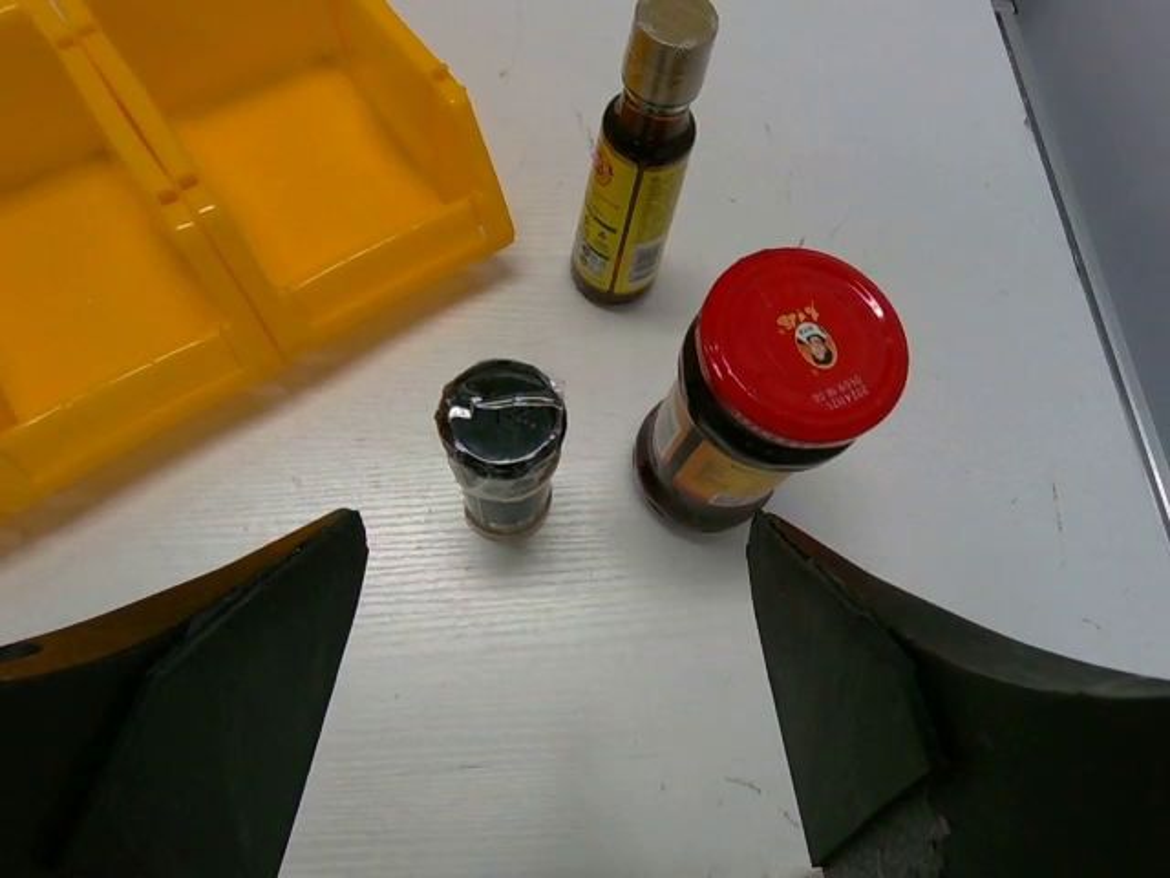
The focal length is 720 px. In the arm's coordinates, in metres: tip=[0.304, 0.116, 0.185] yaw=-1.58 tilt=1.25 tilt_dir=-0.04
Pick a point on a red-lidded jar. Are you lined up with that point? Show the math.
Red-lidded jar: at (794, 361)
Spot straight below the gripper: (536, 629)
Gap right in the picture ≈ 0.071 m
Gap up in the picture ≈ 0.063 m
Picture right, in the arm's axes = (cos(yaw), sin(yaw)) = (cos(-1.58), sin(-1.58)) = (-0.009, -1.000)
Picture up, in the arm's axes = (-sin(yaw), cos(yaw)) = (1.000, -0.009)
Move = gap right * picture right + gap up * picture up = 0.071 * (-0.009, -1.000) + 0.063 * (1.000, -0.009) = (0.062, -0.072) m
Goal = tip + move = (0.304, 0.116) + (0.062, -0.072) = (0.366, 0.044) m
Distance to move = sqrt(0.062^2 + (-0.072)^2) = 0.095 m
Lined up (within 0.02 m)? 0.095 >= 0.02, so no
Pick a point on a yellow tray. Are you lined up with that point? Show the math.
Yellow tray: at (238, 178)
Spot straight below the gripper: (536, 629)
Gap right in the picture ≈ -0.160 m
Gap up in the picture ≈ 0.220 m
Picture right, in the arm's axes = (cos(yaw), sin(yaw)) = (cos(-1.58), sin(-1.58)) = (-0.009, -1.000)
Picture up, in the arm's axes = (-sin(yaw), cos(yaw)) = (1.000, -0.009)
Move = gap right * picture right + gap up * picture up = -0.160 * (-0.009, -1.000) + 0.220 * (1.000, -0.009) = (0.221, 0.158) m
Goal = tip + move = (0.304, 0.116) + (0.221, 0.158) = (0.525, 0.274) m
Distance to move = sqrt(0.221^2 + 0.158^2) = 0.272 m
Lined up (within 0.02 m)? 0.272 >= 0.02, so no
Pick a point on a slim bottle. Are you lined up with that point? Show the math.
Slim bottle: at (648, 123)
Spot straight below the gripper: (536, 629)
Gap right in the picture ≈ 0.032 m
Gap up in the picture ≈ 0.167 m
Picture right, in the arm's axes = (cos(yaw), sin(yaw)) = (cos(-1.58), sin(-1.58)) = (-0.009, -1.000)
Picture up, in the arm's axes = (-sin(yaw), cos(yaw)) = (1.000, -0.009)
Move = gap right * picture right + gap up * picture up = 0.032 * (-0.009, -1.000) + 0.167 * (1.000, -0.009) = (0.167, -0.034) m
Goal = tip + move = (0.304, 0.116) + (0.167, -0.034) = (0.471, 0.082) m
Distance to move = sqrt(0.167^2 + (-0.034)^2) = 0.170 m
Lined up (within 0.02 m)? 0.170 >= 0.02, so no
